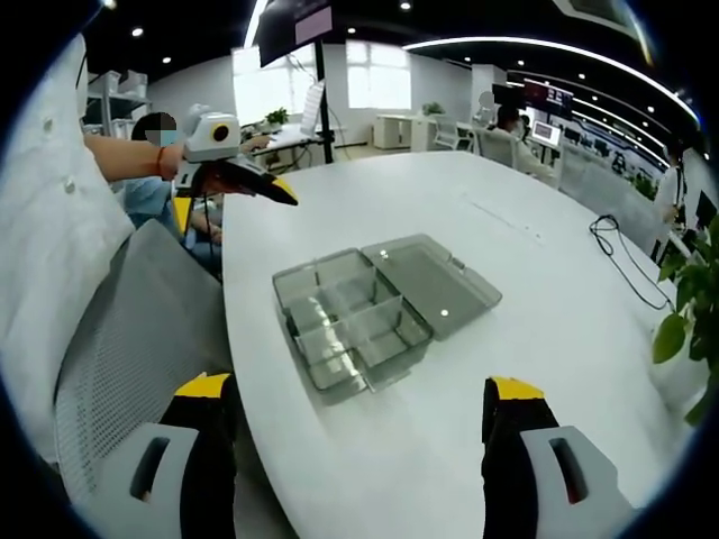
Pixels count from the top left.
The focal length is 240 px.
**Please determine how far apart the spot at 227,321 and the box at 354,321 are. Give it in cm. Return JSON.**
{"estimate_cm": 17.8}

**distance the spot at 481,414 and the spot at 388,197
Give it in cm. Return JSON.**
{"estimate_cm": 49.5}

**What's the z-distance of the spot at 366,79 from the camera (cm)? Return JSON.**
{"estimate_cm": 373.6}

**closest to cam between the box at 354,321 and the spot at 224,297? Return JSON.**
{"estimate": "box at 354,321"}

**Which sits in front relative to the camera, the spot at 481,414 or the spot at 206,255? Return JSON.**
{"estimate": "spot at 481,414"}

**the camera and the spot at 540,217 more than 80 cm apart? Return JSON.**
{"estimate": false}

**Compute the depth of the spot at 388,197 in camera coordinates. Give it in cm. Return JSON.**
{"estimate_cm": 54.9}

**camera to the spot at 227,321 distance pls
Give it in cm. Return JSON.**
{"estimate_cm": 27.3}

